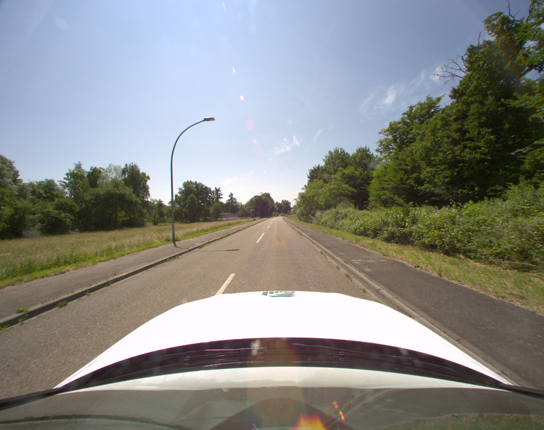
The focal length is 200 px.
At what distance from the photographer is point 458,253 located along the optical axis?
7.06 m

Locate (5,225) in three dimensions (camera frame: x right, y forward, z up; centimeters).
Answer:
(-3599, 2711, -154)

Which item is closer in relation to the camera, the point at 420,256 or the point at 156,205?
the point at 420,256

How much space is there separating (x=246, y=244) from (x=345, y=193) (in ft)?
84.5

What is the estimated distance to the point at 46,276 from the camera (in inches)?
220

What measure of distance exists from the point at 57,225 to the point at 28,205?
479 cm

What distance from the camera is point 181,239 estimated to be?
1351 cm

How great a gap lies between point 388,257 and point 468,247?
288cm

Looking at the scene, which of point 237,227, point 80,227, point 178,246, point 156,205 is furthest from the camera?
point 156,205

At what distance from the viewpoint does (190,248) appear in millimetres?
9806

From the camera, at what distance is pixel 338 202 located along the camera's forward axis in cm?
2850

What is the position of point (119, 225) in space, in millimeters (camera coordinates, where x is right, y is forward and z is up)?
(-41310, 53806, -2944)

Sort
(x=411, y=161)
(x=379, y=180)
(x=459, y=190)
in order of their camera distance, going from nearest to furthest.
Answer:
(x=459, y=190)
(x=411, y=161)
(x=379, y=180)

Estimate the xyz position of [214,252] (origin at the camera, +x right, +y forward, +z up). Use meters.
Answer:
(-2.68, 8.94, -1.65)

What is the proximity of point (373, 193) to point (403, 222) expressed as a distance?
22352mm

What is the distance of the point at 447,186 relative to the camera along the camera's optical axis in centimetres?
1729

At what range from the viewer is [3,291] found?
4.48 m

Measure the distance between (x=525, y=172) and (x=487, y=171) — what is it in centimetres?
182

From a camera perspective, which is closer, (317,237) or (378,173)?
(317,237)

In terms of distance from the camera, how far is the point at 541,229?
5087 mm

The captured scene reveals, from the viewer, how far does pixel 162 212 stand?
67012 mm

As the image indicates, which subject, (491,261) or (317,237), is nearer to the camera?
(491,261)

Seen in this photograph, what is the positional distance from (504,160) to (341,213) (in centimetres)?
1283
